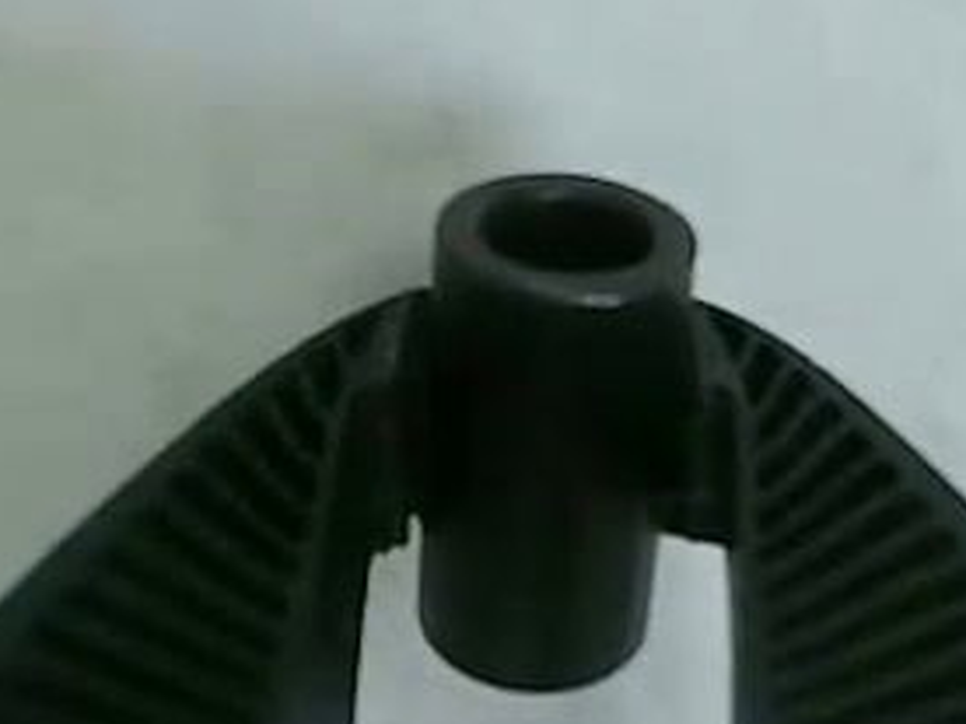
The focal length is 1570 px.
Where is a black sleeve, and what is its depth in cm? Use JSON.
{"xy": [561, 456], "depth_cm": 11.8}
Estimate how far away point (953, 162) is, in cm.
13.3
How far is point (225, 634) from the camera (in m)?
0.094
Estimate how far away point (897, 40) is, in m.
0.130
